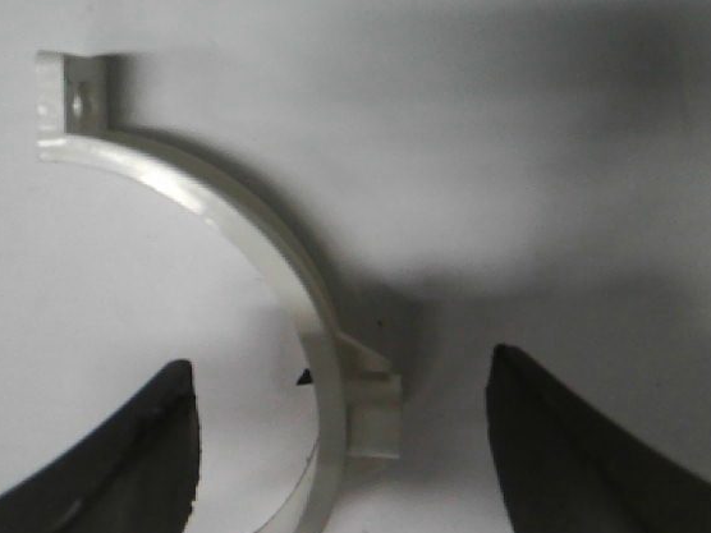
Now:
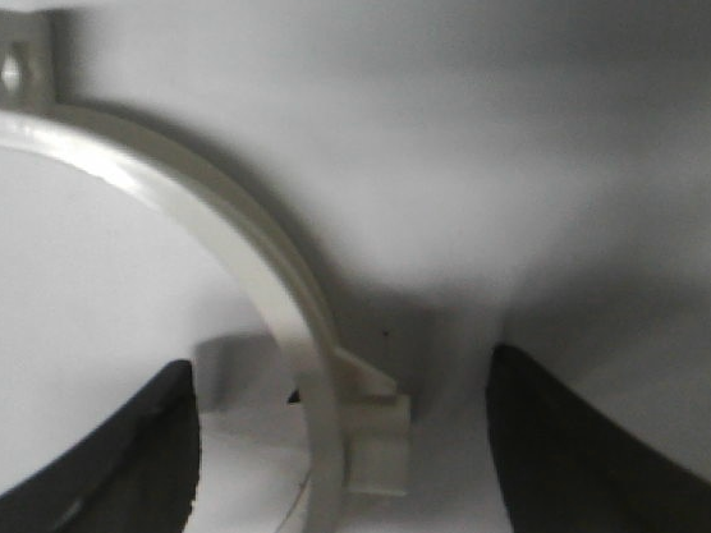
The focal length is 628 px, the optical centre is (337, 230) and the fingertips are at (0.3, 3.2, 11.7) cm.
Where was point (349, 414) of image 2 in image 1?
[350, 388]
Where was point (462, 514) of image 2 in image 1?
[452, 481]
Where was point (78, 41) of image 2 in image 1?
[128, 80]
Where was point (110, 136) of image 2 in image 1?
[158, 155]
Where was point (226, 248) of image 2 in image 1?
[253, 245]
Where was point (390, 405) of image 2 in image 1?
[385, 381]
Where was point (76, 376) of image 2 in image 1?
[116, 361]
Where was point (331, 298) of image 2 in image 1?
[333, 291]
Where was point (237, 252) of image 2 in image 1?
[261, 248]
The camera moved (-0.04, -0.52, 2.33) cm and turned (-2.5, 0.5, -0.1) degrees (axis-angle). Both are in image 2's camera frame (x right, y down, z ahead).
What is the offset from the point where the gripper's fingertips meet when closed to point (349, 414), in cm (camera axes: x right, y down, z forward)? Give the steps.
Same point in image 1: (350, 388)
Lens distortion: small
Corrected for the turn = (350, 388) rotated by (2.5, -0.5, 0.1) degrees = (344, 359)
Parallax in y = 359 - 414 = -55 px
Pixels from centre = 359 - 230 = 129 px
Depth = (focal length · move down - pixels from centre · move ahead) / parallax = (628 · (-0.52) - 129 · 2.33) / (-55) = (-326.56 - 300.57) / (-55) = -627.13 / (-55) = 11.4 cm
Right of the camera = (x - centre x) · depth / focal length = (349 - 337) · 11.4 / 628 = 0.2 cm
Down from the camera = (y - centre y) · depth / focal length = (414 - 230) · 11.4 / 628 = 3.3 cm
Offset = (right, down, depth) - fingertips = (0.2, 3.3, 11.4) - (0.3, 3.2, 11.7) = (-0.1, 0.1, -0.3) cm
Between the fingers? yes
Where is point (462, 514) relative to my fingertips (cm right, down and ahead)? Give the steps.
Same point in image 1: (452, 481)
Lens distortion: small
Corrected for the turn = (452, 481) rotated by (2.5, -0.5, 0.1) degrees = (444, 450)
Parallax in y = 450 - 514 = -64 px
Pixels from centre = 450 - 230 = 220 px
Depth = (focal length · move down - pixels from centre · move ahead) / parallax = (628 · (-0.52) - 220 · 2.33) / (-64) = (-326.56 - 512.6) / (-64) = -839.16 / (-64) = 13.1 cm
Right of the camera = (x - centre x) · depth / focal length = (462 - 337) · 13.1 / 628 = 2.6 cm
Down from the camera = (y - centre y) · depth / focal length = (514 - 230) · 13.1 / 628 = 5.9 cm
Offset = (right, down, depth) - fingertips = (2.6, 5.9, 13.1) - (0.3, 3.2, 11.7) = (2.3, 2.7, 1.4) cm
Between the fingers? no
